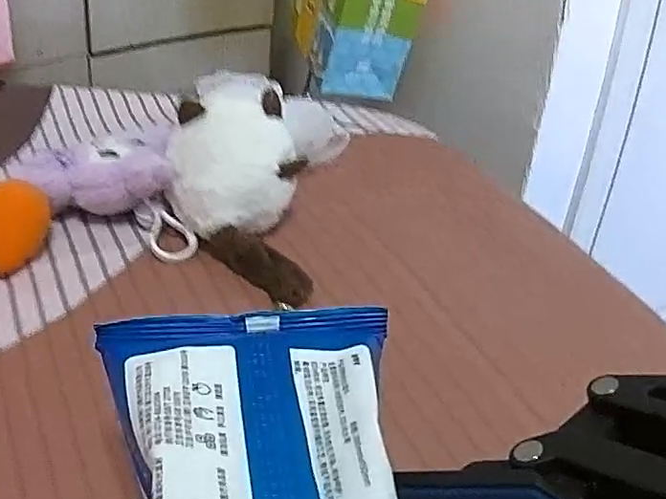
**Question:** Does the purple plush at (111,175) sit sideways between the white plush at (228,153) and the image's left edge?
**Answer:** yes

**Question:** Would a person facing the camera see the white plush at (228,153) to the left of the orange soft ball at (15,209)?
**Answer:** yes

